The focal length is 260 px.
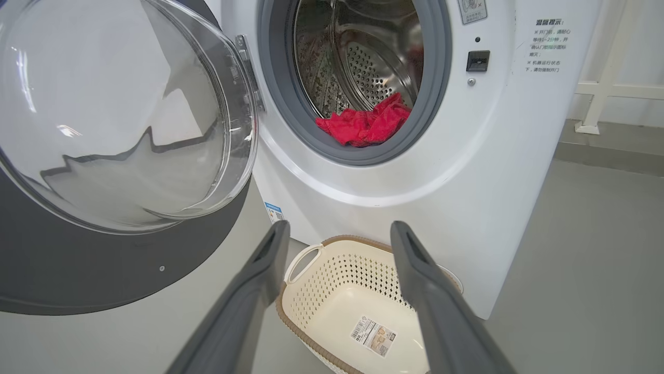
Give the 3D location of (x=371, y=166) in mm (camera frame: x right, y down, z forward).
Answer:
(74, -76, 467)

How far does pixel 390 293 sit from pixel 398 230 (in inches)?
20.53

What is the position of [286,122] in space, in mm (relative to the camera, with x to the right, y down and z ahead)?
(-93, -178, 532)

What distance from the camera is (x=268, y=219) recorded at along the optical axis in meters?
0.900

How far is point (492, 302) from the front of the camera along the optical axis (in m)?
0.454

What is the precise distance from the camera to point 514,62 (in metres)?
0.253

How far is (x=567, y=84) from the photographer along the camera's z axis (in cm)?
23.9

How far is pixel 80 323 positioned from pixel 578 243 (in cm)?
132.0

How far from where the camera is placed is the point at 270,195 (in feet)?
2.278

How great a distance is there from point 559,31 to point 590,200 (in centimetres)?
79.2

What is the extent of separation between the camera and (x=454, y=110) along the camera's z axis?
331 millimetres

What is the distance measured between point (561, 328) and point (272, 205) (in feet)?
2.310

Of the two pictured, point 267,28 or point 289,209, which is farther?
point 289,209

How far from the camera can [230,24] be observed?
1.514 ft

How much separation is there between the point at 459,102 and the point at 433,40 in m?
0.081

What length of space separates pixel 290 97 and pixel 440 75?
12.10 inches

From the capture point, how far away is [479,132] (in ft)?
1.049

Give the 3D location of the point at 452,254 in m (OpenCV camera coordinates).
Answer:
(0.213, 0.081, 0.442)

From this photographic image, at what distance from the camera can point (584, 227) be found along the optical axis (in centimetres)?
66.5

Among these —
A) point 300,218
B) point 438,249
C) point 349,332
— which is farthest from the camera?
point 300,218

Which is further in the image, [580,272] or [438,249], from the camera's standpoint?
[580,272]

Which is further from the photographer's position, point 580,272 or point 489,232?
point 580,272

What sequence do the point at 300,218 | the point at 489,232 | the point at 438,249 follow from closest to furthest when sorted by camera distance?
the point at 489,232, the point at 438,249, the point at 300,218
